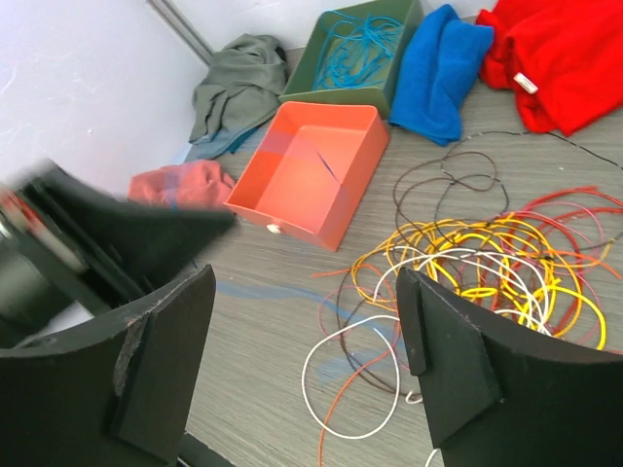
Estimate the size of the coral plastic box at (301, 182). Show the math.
Physical span ~ 20.5 cm
Edge pixels: (278, 232), (338, 105)
Apparent span = sqrt((338 - 278)**2 + (232 - 105)**2) = 140 px
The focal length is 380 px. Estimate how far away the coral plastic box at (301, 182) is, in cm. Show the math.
Distance = focal length * physical span / apparent span = 380 * 20.5 / 140 = 55.6 cm
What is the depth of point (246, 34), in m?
0.772
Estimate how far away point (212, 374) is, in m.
0.532
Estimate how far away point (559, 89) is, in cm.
41.7
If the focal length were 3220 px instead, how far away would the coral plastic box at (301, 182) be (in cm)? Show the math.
Distance = focal length * physical span / apparent span = 3220 * 20.5 / 140 = 471.5 cm
